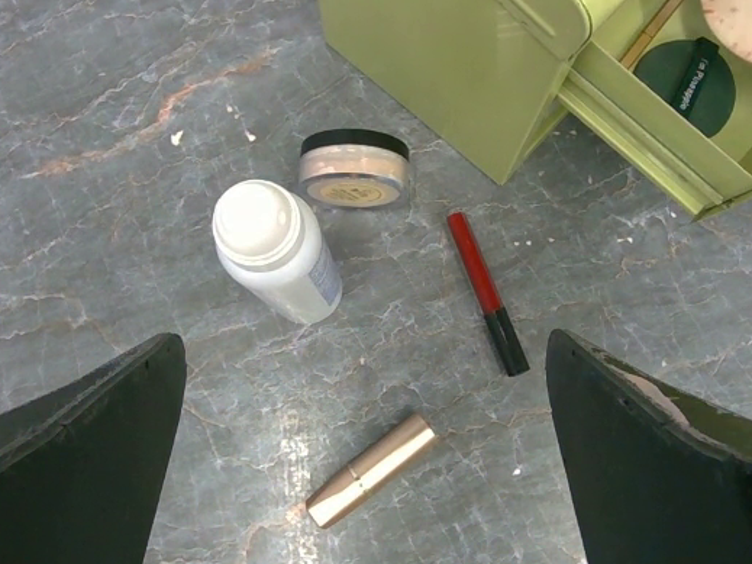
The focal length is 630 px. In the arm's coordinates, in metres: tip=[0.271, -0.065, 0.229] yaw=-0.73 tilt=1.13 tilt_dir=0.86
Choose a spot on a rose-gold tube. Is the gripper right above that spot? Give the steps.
Rose-gold tube: pixel (400, 447)
Spot straight below the gripper: (382, 394)
Offset right in the picture ≈ 0.010 m
Offset up in the picture ≈ -0.029 m
Picture right, in the arm's axes = (cos(yaw), sin(yaw)) = (cos(-0.73), sin(-0.73)) = (0.745, -0.667)
Picture up, in the arm's axes = (-sin(yaw), cos(yaw)) = (0.667, 0.745)
Move = offset right * picture right + offset up * picture up = 0.010 * (0.745, -0.667) + (-0.029) * (0.667, 0.745) = (-0.012, -0.028) m
New position = tip + move = (0.271, -0.065) + (-0.012, -0.028) = (0.259, -0.093) m
Distance to move = sqrt((-0.012)^2 + (-0.028)^2) = 0.030 m
Lined up (within 0.02 m)? 0.030 >= 0.02, so no
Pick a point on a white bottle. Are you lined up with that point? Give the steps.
White bottle: pixel (273, 253)
Spot straight below the gripper: (382, 394)
Offset right in the picture ≈ -0.038 m
Offset up in the picture ≈ 0.045 m
Picture right, in the arm's axes = (cos(yaw), sin(yaw)) = (cos(-0.73), sin(-0.73)) = (0.745, -0.667)
Picture up, in the arm's axes = (-sin(yaw), cos(yaw)) = (0.667, 0.745)
Move = offset right * picture right + offset up * picture up = -0.038 * (0.745, -0.667) + 0.045 * (0.667, 0.745) = (0.002, 0.059) m
New position = tip + move = (0.271, -0.065) + (0.002, 0.059) = (0.273, -0.006) m
Distance to move = sqrt(0.002^2 + 0.059^2) = 0.059 m
Lined up (within 0.02 m)? 0.059 >= 0.02, so no
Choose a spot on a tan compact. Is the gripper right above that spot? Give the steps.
Tan compact: pixel (354, 158)
Spot straight below the gripper: (382, 394)
Offset right in the picture ≈ -0.013 m
Offset up in the picture ≈ 0.118 m
Picture right, in the arm's axes = (cos(yaw), sin(yaw)) = (cos(-0.73), sin(-0.73)) = (0.745, -0.667)
Picture up, in the arm's axes = (-sin(yaw), cos(yaw)) = (0.667, 0.745)
Move = offset right * picture right + offset up * picture up = -0.013 * (0.745, -0.667) + 0.118 * (0.667, 0.745) = (0.069, 0.097) m
New position = tip + move = (0.271, -0.065) + (0.069, 0.097) = (0.340, 0.032) m
Distance to move = sqrt(0.069^2 + 0.097^2) = 0.119 m
Lined up (within 0.02 m)? 0.119 >= 0.02, so no
